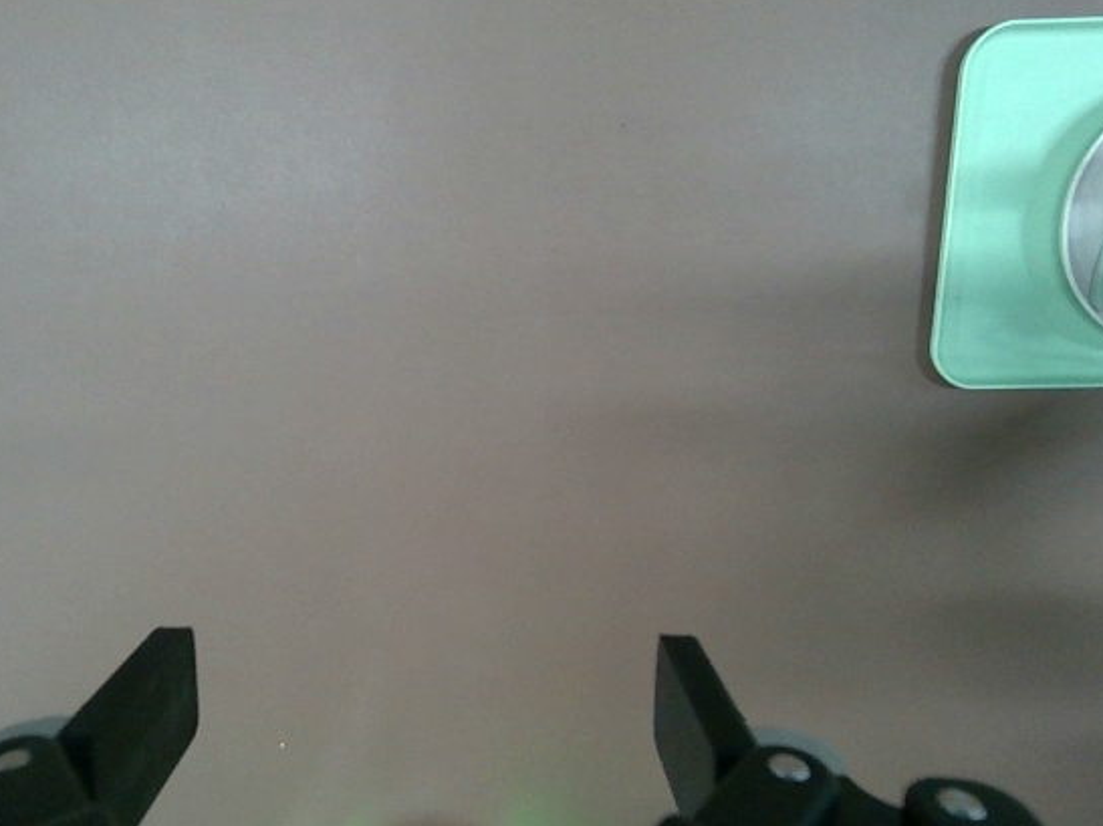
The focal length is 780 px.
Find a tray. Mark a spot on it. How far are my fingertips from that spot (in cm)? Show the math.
Where the fingertips would meet: pixel (427, 678), depth: about 16.4 cm
Tray: pixel (1015, 194), depth: about 57.6 cm
Ahead = object depth - fingertip depth = 57.6 - 16.4 = 41.2 cm
Right of the fingertips: about 41.1 cm
Down from the fingertips: about -20.3 cm
Distance = sqrt(ahead^2 + right^2 + down^2) = sqrt(41.2^2 + 41.1^2 + (-20.3)^2) = 61.6 cm
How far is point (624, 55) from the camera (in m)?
0.57
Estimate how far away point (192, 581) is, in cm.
65.8
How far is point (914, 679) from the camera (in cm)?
66.0
